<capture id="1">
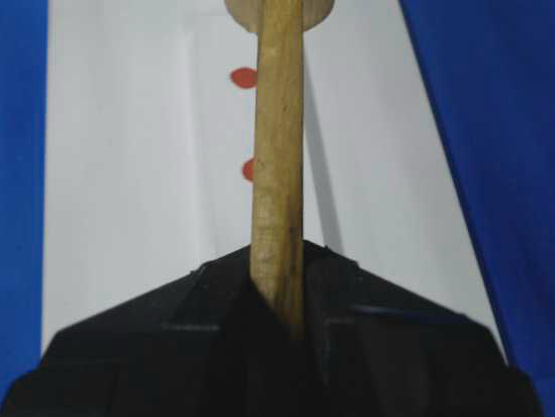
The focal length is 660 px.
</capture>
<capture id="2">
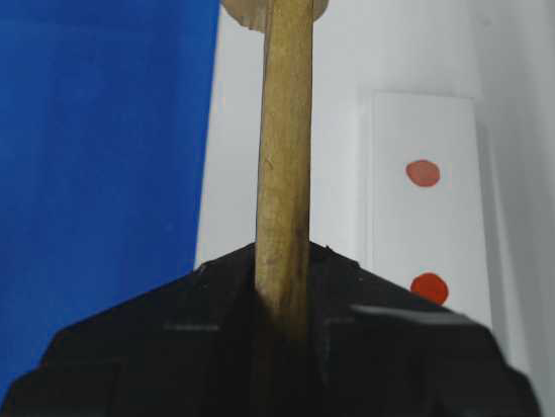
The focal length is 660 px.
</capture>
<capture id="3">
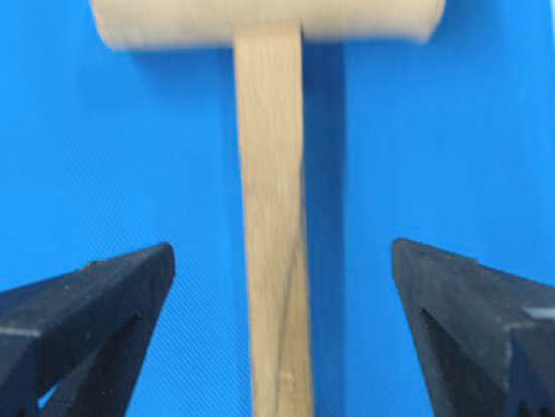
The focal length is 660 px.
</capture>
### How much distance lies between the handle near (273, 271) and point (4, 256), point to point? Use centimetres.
About 10.1cm.

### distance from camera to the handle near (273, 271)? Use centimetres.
About 21.1cm.

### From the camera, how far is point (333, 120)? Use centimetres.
About 24.4cm.

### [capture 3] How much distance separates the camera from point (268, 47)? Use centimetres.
About 22.7cm.

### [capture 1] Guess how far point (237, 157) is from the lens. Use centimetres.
About 35.3cm.

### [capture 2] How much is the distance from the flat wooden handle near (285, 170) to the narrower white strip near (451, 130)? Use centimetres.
About 23.8cm.

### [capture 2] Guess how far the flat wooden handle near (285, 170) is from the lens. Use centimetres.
About 12.7cm.

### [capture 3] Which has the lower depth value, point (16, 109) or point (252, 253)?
Point (252, 253).

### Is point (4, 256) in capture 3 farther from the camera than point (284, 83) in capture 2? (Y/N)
Y.

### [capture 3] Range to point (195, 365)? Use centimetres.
About 22.7cm.

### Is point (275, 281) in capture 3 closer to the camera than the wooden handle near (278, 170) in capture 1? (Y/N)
N.

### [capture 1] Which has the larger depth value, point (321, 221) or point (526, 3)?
Point (526, 3).

